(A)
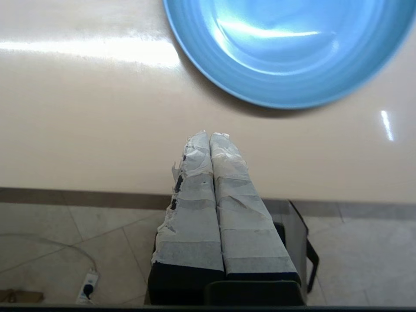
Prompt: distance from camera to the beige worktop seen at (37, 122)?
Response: 23.8 centimetres

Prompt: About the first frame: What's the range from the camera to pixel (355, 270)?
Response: 127.1 centimetres

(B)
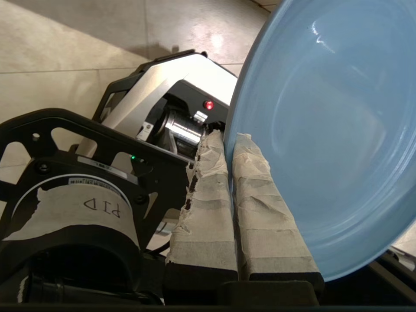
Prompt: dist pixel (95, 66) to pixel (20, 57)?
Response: 22.7 centimetres

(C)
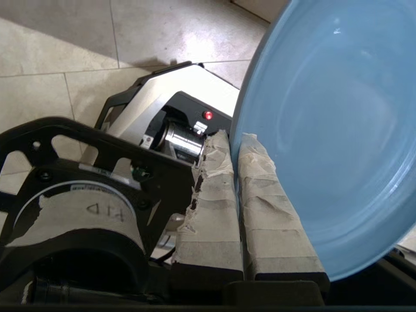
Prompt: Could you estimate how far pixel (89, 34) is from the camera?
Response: 92.7 centimetres

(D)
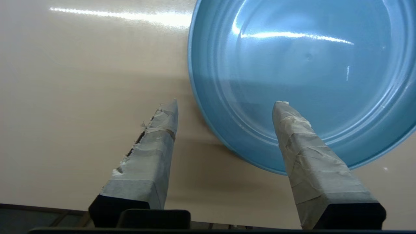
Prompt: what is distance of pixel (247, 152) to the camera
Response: 17.4 centimetres

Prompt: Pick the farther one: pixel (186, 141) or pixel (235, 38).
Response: Pixel (186, 141)

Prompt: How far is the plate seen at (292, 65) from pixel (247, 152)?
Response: 8.5 centimetres

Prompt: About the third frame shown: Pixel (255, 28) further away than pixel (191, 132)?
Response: Yes

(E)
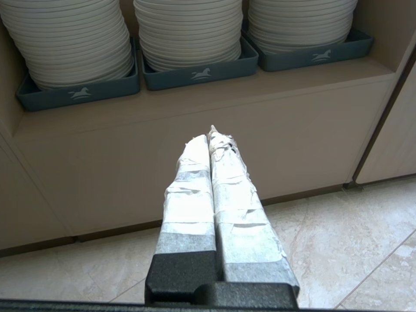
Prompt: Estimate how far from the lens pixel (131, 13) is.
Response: 66.7 centimetres

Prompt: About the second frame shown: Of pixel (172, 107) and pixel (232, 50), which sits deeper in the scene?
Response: Pixel (232, 50)

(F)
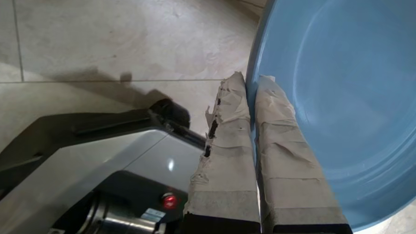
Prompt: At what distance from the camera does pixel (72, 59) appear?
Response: 62.0 centimetres

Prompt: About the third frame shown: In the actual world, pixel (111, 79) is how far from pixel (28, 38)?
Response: 26.9 centimetres

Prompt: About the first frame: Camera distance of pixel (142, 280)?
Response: 120.2 centimetres

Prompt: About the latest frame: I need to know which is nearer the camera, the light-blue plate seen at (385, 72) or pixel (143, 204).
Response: The light-blue plate seen at (385, 72)

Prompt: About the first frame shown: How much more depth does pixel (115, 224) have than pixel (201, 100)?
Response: 92.1 centimetres

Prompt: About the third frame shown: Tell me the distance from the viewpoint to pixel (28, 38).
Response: 87.5 centimetres

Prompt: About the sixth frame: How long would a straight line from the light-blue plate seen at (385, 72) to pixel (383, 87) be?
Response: 1.0 centimetres

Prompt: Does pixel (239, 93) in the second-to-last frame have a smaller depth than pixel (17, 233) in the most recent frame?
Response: No

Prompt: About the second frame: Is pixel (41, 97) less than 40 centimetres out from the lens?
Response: No

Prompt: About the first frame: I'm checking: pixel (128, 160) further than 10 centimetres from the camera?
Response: Yes

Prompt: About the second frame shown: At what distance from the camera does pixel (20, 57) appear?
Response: 88.9 centimetres

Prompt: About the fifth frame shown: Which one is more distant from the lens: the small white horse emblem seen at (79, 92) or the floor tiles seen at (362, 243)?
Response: The floor tiles

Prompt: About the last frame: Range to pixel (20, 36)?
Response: 56.8 centimetres

